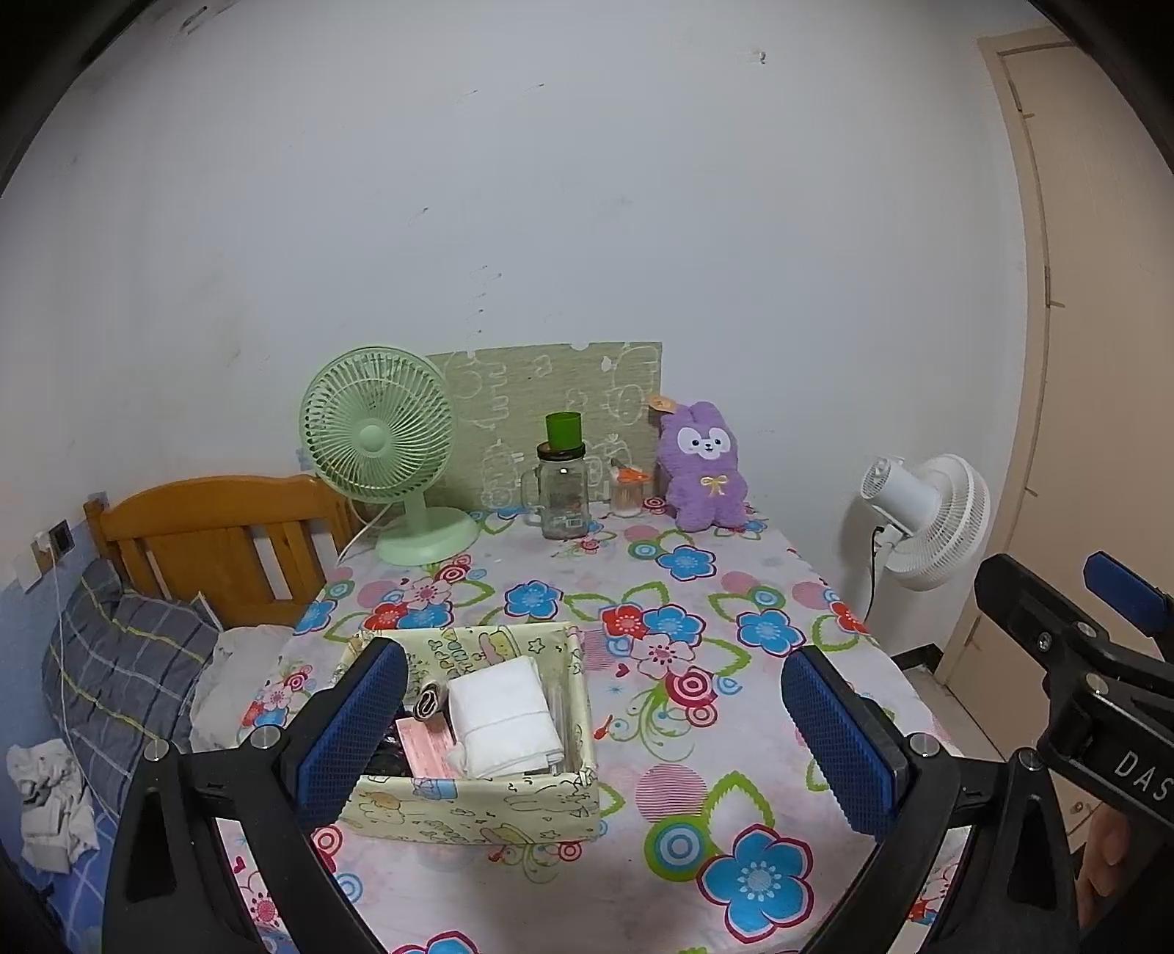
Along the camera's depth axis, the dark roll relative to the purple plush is closer.
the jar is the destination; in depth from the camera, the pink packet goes farther
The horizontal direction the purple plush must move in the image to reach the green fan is left.
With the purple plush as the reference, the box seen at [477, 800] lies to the left in the picture.
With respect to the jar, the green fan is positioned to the left in the frame.
